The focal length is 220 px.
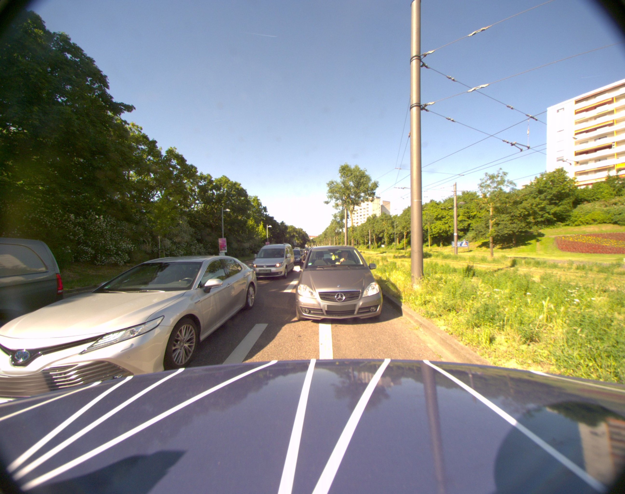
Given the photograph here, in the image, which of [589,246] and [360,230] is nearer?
[589,246]

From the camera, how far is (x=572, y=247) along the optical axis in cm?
2870

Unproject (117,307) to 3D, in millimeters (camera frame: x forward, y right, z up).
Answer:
(2941, -2631, -783)

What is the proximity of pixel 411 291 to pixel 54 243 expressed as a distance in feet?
60.7

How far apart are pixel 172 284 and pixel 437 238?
205 ft

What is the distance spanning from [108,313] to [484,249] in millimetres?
47594

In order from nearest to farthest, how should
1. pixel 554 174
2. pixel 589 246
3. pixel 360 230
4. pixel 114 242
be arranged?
pixel 114 242 < pixel 589 246 < pixel 554 174 < pixel 360 230

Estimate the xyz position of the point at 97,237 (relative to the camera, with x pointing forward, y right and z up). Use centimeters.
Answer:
(1418, -1399, 79)

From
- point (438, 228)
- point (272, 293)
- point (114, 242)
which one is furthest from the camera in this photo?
point (438, 228)

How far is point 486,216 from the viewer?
35119mm

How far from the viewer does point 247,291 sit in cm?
546

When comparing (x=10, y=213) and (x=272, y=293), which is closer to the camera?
(x=272, y=293)

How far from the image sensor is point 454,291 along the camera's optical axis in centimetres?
586

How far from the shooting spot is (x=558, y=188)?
33581mm

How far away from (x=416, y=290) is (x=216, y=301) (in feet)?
16.9

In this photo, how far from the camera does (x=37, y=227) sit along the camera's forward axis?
39.5ft

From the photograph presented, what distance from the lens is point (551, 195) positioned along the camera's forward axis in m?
34.4

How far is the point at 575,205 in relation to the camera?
36.6 m

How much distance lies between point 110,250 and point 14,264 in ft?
45.7

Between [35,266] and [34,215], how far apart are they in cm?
1375

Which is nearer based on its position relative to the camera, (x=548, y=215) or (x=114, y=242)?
(x=114, y=242)

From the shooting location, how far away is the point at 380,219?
51.2 metres

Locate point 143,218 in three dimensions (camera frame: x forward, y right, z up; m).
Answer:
(20.03, -15.50, 2.81)
